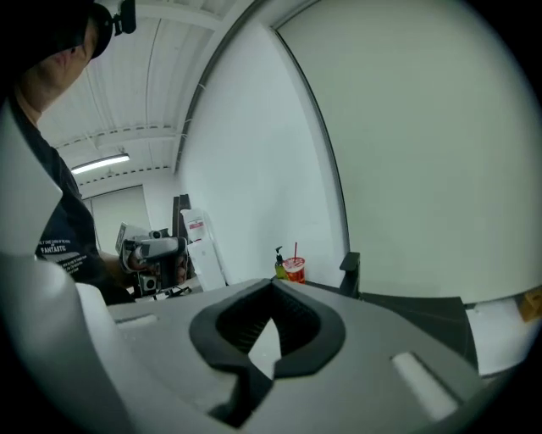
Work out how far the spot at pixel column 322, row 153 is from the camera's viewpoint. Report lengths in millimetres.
~470 millimeters
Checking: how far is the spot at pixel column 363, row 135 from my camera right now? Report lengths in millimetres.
~393 millimeters
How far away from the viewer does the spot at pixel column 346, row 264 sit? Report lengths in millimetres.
~304 millimeters
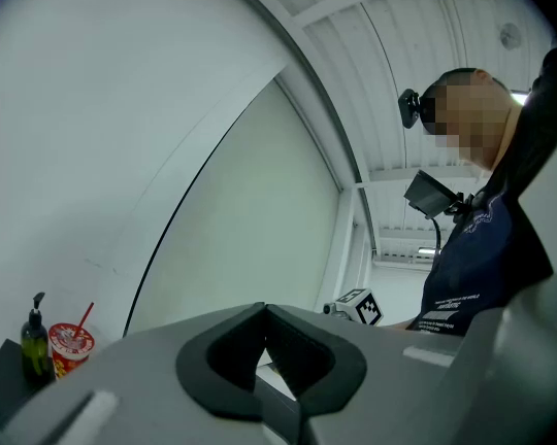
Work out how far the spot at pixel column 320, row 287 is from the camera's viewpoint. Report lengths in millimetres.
~1489 millimeters
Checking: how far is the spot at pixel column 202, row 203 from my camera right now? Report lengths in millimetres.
~560 millimeters
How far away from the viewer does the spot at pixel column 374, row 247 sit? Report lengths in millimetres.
~3654 millimeters
